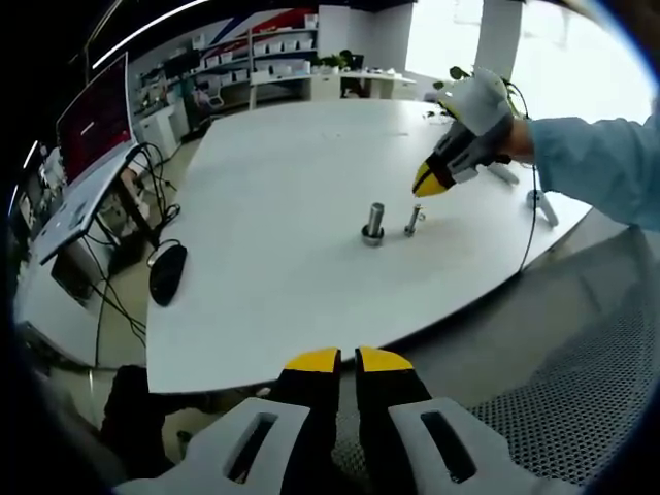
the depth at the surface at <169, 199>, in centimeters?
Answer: About 174.2 centimeters.
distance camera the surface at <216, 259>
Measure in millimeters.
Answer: Its depth is about 318 millimeters.
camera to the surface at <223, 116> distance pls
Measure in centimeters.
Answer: Close to 325.6 centimeters.
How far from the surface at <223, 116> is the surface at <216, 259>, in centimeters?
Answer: 456.0 centimeters or so.
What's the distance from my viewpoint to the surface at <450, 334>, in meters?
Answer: The camera is 0.256 meters from the surface at <450, 334>.
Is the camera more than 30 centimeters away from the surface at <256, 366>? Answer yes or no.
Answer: no
